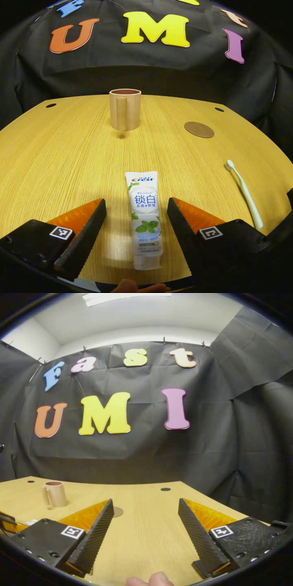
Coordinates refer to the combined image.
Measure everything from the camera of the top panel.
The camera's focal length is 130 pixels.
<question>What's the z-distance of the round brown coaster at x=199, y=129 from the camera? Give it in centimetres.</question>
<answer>35.1</answer>
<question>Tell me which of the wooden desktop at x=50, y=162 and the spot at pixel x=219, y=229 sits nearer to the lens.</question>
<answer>spot at pixel x=219, y=229</answer>
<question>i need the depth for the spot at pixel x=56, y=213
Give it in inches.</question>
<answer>4.9</answer>
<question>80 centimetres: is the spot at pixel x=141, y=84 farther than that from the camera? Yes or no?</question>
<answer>no</answer>
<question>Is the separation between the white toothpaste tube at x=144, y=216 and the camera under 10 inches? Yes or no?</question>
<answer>yes</answer>
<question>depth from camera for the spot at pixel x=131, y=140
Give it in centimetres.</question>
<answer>28.0</answer>
